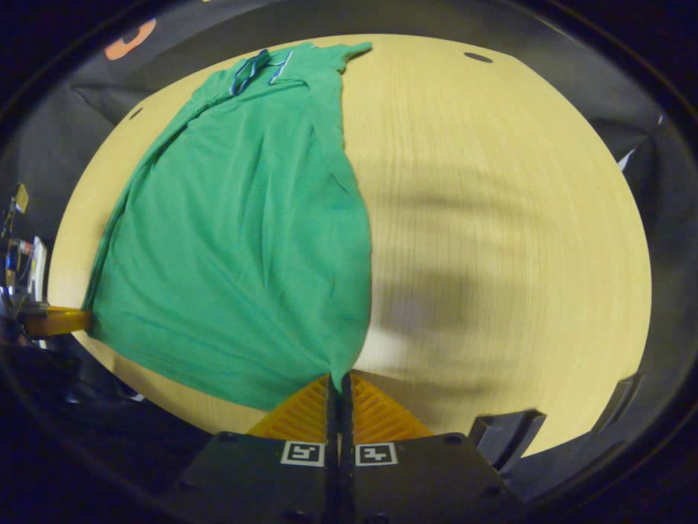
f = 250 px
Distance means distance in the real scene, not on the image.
distance from pixel x=473, y=398 to pixel x=404, y=113 is roughly 26.0 centimetres
Checking pixel x=404, y=113 against pixel x=532, y=347, the farther from the camera turns out to be pixel x=404, y=113.
In camera coordinates, pixel x=292, y=313 has a depth of 14.5 centimetres.
Pixel x=441, y=188 appears at a camera distance of 15.6 centimetres.
